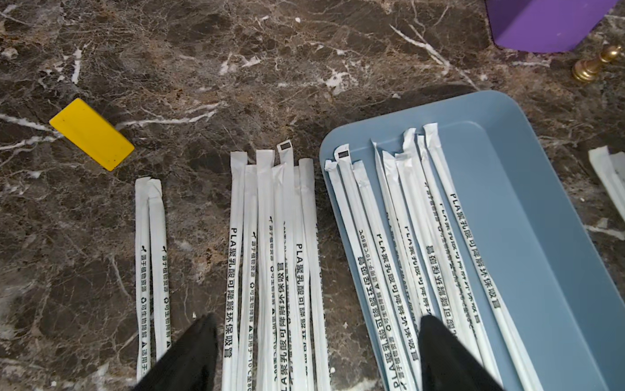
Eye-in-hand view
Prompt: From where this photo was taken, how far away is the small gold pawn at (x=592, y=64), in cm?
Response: Approximately 30.1 cm.

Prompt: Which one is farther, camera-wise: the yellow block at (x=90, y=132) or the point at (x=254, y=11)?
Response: The point at (x=254, y=11).

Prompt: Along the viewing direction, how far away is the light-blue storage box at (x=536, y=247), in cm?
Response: Approximately 26.9 cm.

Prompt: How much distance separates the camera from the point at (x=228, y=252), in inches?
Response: Approximately 10.1 in.

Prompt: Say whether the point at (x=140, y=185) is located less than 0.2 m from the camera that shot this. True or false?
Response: False.

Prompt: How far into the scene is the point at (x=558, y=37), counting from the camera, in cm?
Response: Approximately 30.0 cm.

